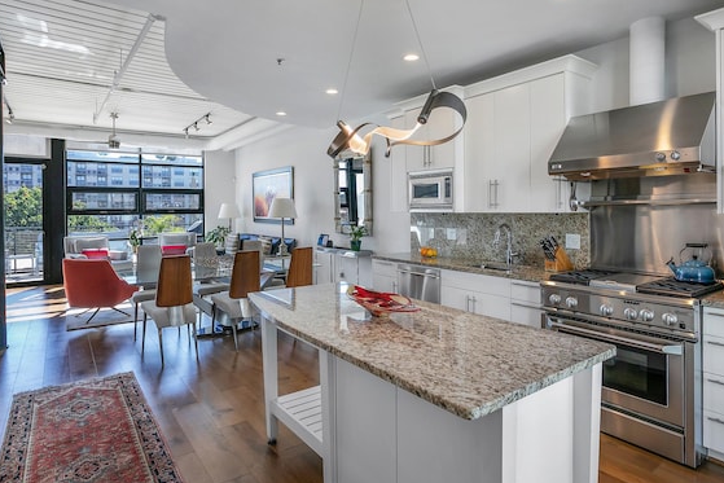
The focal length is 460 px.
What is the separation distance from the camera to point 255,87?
4.46m

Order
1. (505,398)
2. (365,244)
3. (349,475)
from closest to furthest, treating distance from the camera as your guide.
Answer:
(505,398) < (349,475) < (365,244)

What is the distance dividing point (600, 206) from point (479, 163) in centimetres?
105

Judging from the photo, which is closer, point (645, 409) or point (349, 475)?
point (349, 475)

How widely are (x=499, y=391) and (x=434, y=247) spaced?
147 inches

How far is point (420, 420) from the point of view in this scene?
167cm

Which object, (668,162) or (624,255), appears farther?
(624,255)

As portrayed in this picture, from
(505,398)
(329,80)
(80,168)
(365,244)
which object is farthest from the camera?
(80,168)

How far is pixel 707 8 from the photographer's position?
9.16 ft

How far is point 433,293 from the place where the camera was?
13.5 ft

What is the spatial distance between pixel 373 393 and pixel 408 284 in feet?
8.31

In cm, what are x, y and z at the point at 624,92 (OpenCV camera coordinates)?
(195, -110, 331)

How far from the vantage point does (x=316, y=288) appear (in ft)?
9.86

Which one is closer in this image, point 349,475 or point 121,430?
point 349,475

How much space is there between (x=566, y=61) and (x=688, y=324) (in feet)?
6.40

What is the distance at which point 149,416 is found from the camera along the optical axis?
3.17 m

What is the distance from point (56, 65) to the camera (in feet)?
17.4

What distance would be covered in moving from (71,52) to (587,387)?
5.60 meters

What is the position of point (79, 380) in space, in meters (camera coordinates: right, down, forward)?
(-2.34, 1.15, 3.89)

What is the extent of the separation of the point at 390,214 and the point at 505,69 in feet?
7.54

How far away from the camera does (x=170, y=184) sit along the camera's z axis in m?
10.3

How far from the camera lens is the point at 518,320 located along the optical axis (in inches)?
132

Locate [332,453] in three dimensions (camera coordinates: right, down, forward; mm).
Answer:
(-139, 1008, 2166)
